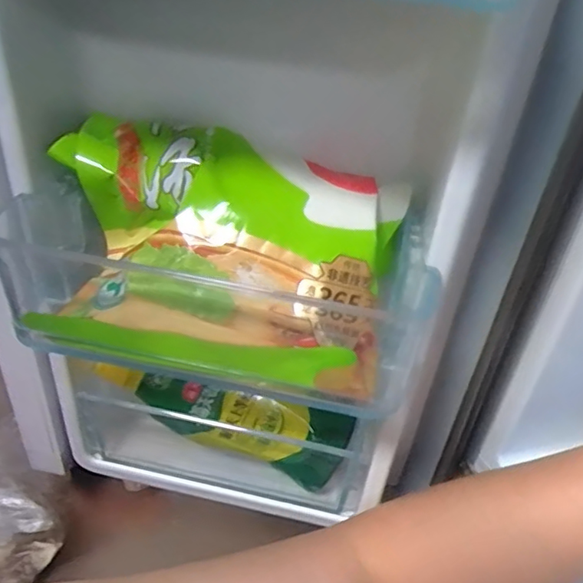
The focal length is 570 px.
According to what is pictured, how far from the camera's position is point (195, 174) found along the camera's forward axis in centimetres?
26.9

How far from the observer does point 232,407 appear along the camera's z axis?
0.352 m

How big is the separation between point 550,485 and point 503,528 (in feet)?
0.113

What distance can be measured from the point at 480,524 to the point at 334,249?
17.1cm

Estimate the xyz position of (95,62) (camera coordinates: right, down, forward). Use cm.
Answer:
(-11.2, -13.1, 32.8)

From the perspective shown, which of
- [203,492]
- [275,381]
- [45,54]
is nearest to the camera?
[275,381]

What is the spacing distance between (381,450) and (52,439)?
0.215m

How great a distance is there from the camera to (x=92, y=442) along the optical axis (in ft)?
1.262

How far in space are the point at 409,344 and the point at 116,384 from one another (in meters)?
0.182

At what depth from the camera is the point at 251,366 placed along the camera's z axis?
25.1cm

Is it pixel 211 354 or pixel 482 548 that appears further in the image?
pixel 482 548

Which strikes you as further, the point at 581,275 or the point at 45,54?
the point at 581,275

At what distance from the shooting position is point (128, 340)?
0.257m

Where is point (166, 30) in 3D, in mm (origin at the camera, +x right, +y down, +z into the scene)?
(-67, -139, 304)

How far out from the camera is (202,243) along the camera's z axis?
255mm

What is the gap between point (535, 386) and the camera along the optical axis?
0.403m

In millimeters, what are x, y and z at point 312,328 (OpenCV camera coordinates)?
(9, 16, 251)

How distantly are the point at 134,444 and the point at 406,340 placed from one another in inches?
8.77

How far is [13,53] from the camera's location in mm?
292

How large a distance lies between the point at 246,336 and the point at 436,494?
157mm

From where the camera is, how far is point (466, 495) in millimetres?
316

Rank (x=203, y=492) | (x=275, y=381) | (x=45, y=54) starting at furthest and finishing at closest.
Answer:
1. (x=203, y=492)
2. (x=45, y=54)
3. (x=275, y=381)
